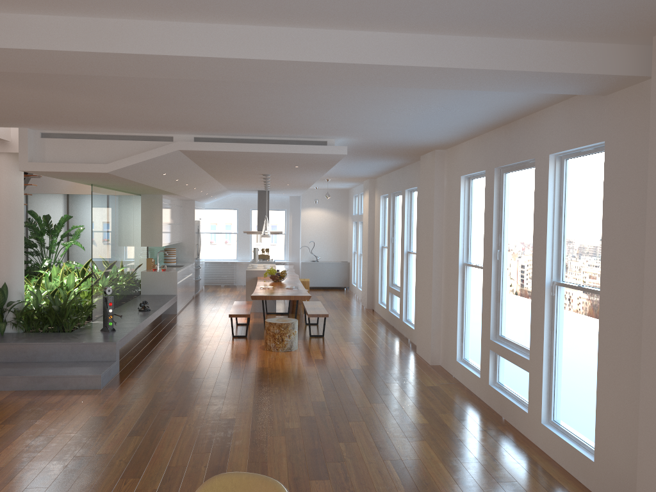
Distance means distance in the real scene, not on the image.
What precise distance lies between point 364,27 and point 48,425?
4.19 m

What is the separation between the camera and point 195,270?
43.9 ft

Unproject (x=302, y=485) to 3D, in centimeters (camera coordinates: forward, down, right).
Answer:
(383, 162, -17)

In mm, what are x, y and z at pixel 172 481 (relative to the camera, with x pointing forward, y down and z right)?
(3862, 1601, -1056)

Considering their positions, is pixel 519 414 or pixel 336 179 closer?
pixel 519 414

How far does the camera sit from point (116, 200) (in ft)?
29.7

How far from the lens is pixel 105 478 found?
3887 mm

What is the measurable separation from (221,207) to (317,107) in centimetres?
1161

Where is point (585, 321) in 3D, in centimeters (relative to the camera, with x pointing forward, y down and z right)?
(404, 54, 183)

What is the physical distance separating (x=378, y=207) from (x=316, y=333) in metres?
3.36

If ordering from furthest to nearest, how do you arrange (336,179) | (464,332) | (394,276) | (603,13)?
(336,179) → (394,276) → (464,332) → (603,13)

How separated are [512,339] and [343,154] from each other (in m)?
2.60

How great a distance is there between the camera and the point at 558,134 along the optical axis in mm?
4300

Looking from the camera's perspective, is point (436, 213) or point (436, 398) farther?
point (436, 213)

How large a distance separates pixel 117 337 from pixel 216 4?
5086 mm

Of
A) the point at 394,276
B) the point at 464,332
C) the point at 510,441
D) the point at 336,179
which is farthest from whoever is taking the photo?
the point at 336,179

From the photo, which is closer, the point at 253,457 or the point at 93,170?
the point at 253,457

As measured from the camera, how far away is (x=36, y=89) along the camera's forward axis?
4.11 metres

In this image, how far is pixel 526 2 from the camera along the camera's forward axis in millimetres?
2618

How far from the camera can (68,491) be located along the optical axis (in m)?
3.70

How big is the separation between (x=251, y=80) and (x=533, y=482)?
3.28 m

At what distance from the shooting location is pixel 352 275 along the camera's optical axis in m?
14.9

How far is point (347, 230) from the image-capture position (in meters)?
15.7
